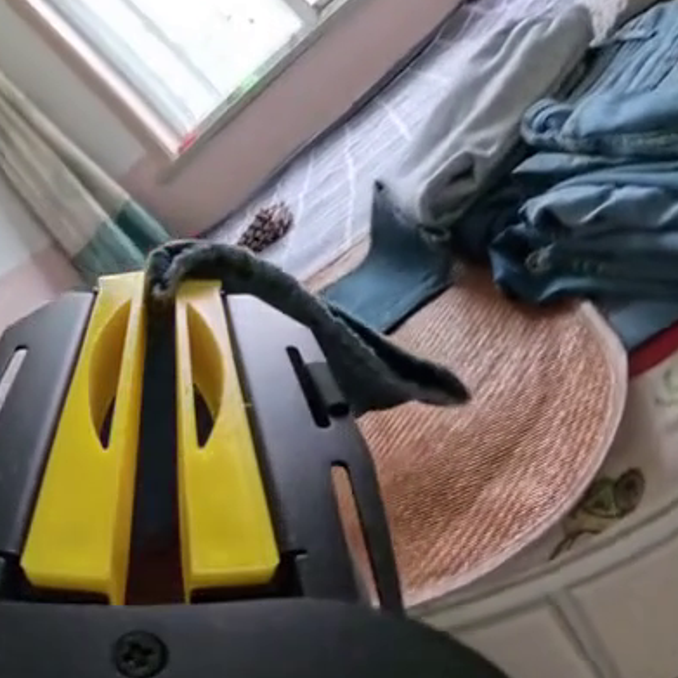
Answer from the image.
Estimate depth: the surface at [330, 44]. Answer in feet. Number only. 9.2
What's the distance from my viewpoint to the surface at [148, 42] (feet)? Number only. 10.1
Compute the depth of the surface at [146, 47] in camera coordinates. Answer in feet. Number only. 10.1
